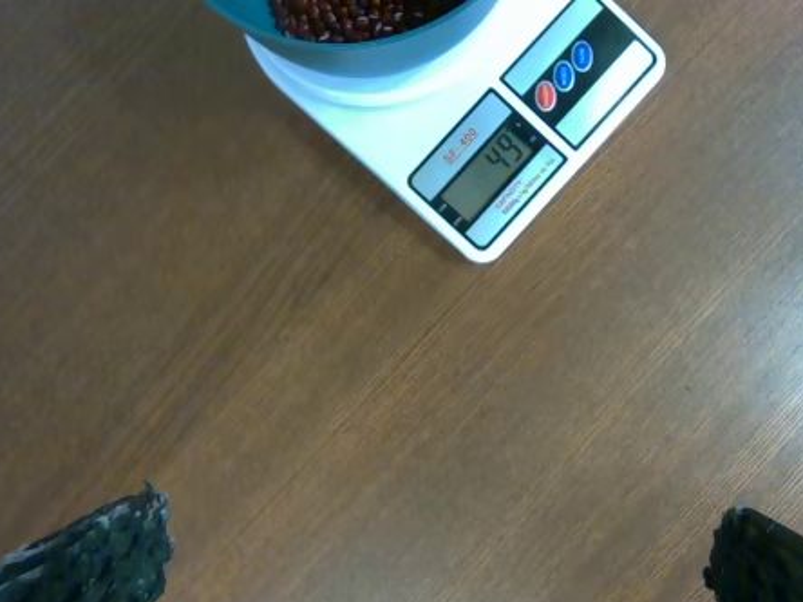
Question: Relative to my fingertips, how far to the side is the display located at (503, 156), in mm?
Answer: right by 28

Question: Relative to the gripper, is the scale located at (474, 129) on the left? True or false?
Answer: false

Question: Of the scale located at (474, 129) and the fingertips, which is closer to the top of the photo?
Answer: the scale located at (474, 129)

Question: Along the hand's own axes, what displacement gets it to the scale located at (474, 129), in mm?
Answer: right by 13; up by 30; forward by 252

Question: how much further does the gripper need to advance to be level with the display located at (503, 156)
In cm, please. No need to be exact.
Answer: 25

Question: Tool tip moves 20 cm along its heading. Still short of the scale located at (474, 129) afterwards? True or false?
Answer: true

